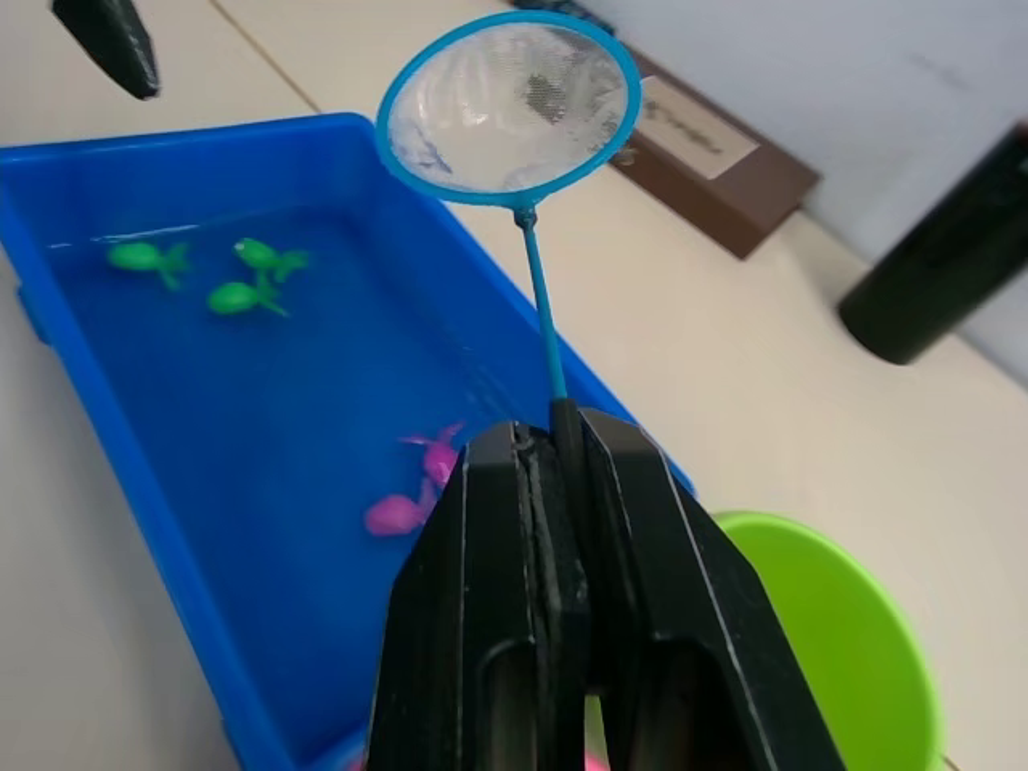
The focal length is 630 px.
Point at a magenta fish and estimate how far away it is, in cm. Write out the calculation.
Pixel: (394, 514)
Edges: (394, 494), (411, 531)
Size in the image = sqrt((411 - 394)^2 + (531 - 494)^2) = 41 px
Physical size ≈ 1.7 cm
Depth = focal length * physical size / size in the image = 630 * 1.7 / 41 = 26.1 cm
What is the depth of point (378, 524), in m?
0.265
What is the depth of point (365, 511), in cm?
27.2
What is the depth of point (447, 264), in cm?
33.0
